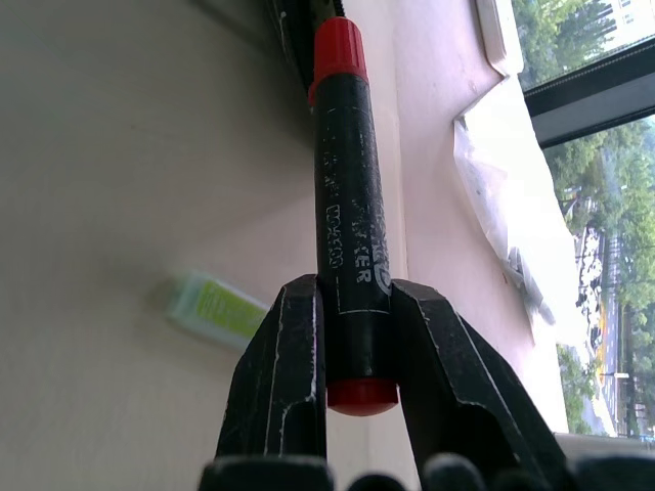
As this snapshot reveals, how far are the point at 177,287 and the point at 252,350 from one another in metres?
0.11

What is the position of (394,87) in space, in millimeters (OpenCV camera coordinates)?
(62, -136, 347)

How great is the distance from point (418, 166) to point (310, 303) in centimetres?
29.4

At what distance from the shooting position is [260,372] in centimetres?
6.4

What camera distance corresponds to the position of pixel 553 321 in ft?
1.45

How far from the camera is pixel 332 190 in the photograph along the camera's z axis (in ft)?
0.34

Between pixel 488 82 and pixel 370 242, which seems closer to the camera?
pixel 370 242

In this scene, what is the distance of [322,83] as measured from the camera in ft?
0.39

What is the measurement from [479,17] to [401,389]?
0.59 m

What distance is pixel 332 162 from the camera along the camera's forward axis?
106mm

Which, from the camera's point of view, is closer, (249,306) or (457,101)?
(249,306)

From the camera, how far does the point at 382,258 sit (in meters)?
0.09

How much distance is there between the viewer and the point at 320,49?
4.95 inches

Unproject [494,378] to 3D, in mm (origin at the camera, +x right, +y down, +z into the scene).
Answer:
(27, 21, 63)

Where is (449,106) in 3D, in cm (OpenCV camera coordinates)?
(13.3, -14.5, 42.0)

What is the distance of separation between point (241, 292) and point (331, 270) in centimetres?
9.9

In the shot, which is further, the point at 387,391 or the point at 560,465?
the point at 387,391

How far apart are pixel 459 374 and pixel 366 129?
7.3 cm

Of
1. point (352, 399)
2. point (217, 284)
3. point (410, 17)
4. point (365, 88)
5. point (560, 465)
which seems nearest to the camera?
point (560, 465)

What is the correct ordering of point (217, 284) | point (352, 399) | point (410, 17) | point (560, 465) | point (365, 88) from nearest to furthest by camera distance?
point (560, 465) → point (352, 399) → point (365, 88) → point (217, 284) → point (410, 17)

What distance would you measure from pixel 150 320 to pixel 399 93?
286mm

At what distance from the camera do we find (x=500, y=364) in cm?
6.5

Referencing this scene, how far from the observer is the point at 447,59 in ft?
1.46
